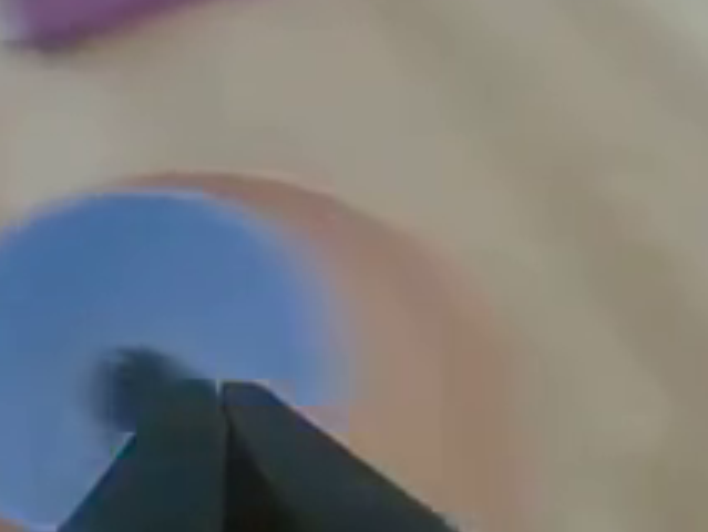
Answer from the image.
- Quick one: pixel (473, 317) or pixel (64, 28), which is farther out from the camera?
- Pixel (64, 28)
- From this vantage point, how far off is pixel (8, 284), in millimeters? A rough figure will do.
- Approx. 414 millimetres
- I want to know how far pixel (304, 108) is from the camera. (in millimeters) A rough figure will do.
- Approx. 582 millimetres
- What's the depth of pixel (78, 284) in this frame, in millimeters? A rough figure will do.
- Approx. 437 millimetres
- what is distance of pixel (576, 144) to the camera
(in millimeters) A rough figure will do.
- Approx. 574 millimetres
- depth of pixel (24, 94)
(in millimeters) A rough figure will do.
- Approx. 582 millimetres
